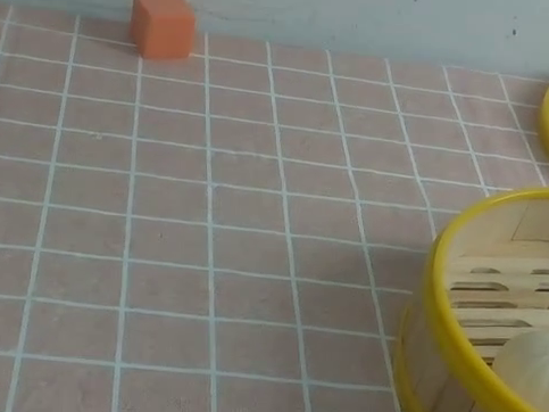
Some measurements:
Tell me the distance between the camera and the buns seen at (548, 378).
=> 19 in.
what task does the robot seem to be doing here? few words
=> likely moving items into or out of a container
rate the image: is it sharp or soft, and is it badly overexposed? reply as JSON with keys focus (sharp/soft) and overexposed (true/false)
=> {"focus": "soft", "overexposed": false}
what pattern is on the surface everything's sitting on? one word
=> grid
Compute the depth of the spot at (368, 96) in camera coordinates.
=> 30 in.
Please report the distance between the lens and the basket seen at (488, 389).
=> 18 in.
I need to know: is the spot at (199, 372) over 40 in from the camera?
=> No.
